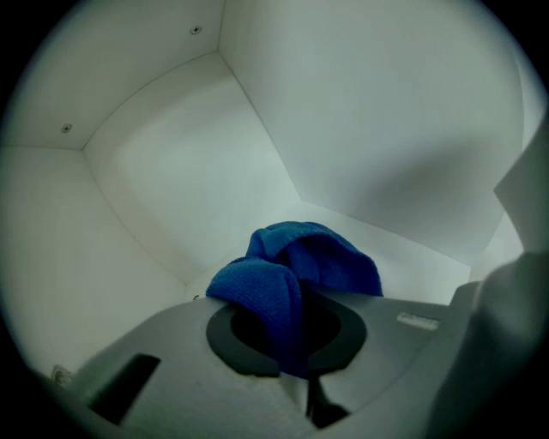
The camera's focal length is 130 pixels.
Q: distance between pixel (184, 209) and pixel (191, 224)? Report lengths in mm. 25 millimeters
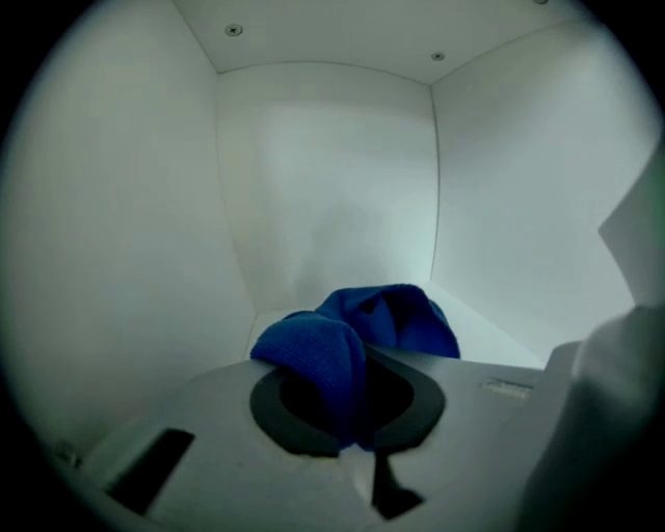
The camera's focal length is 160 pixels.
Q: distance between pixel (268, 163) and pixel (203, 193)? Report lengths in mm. 71 millimeters
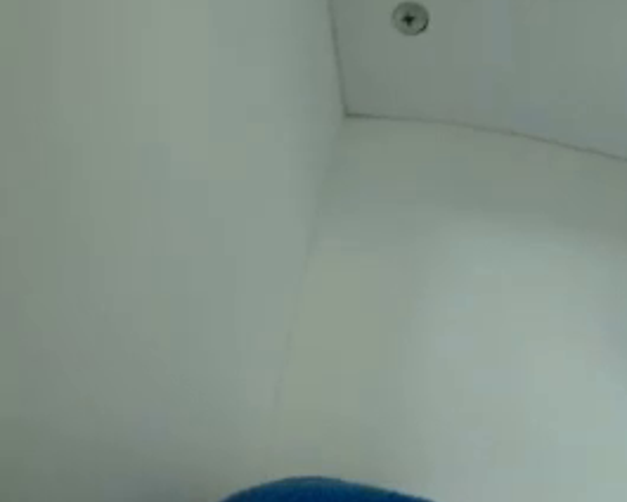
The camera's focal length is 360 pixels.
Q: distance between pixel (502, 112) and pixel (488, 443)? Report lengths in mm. 160 millimeters
